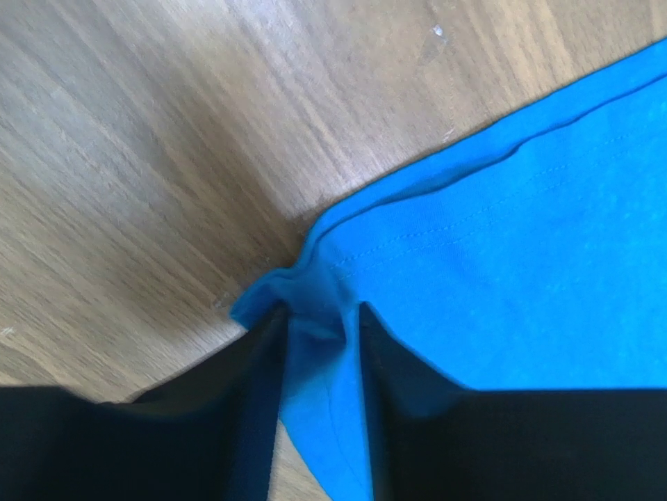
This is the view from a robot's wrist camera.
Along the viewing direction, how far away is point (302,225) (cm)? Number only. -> 14.5
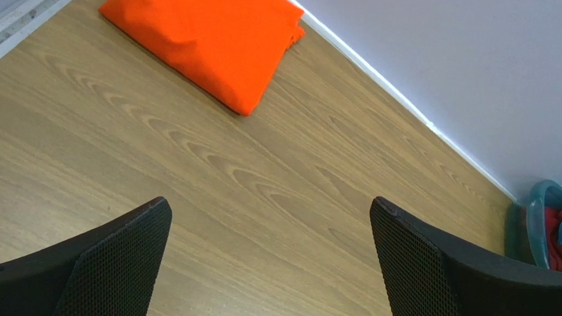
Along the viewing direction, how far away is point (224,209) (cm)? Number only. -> 41.0
